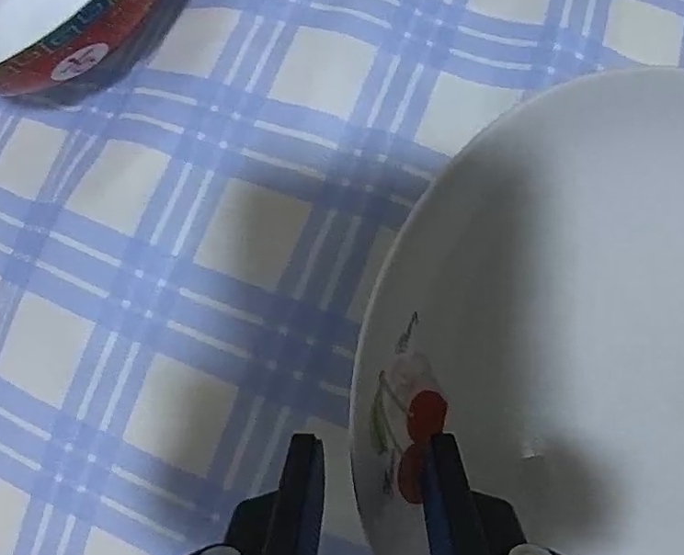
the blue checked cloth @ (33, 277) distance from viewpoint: 16.9 cm
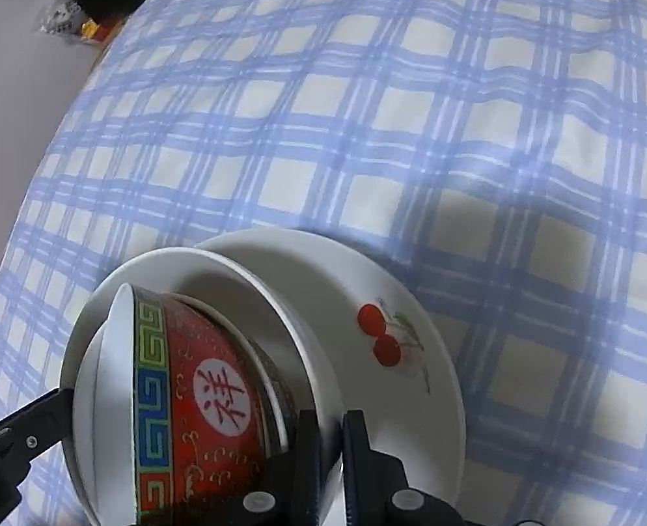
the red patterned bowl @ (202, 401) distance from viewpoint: 9.5 cm
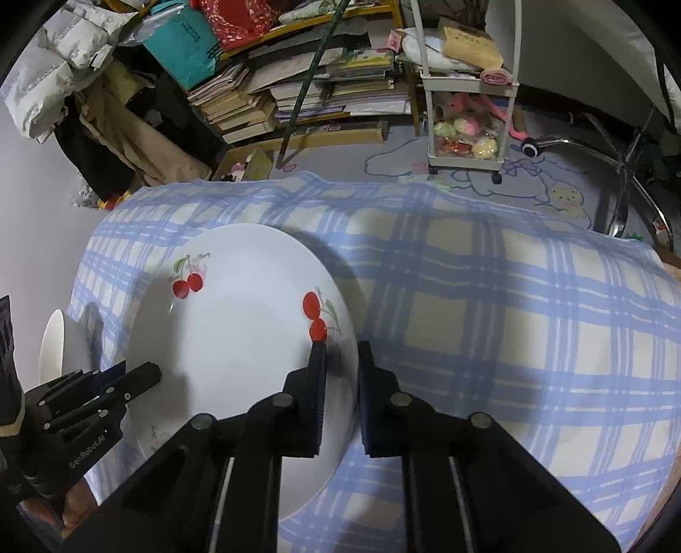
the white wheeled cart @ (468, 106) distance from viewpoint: 55.1 cm
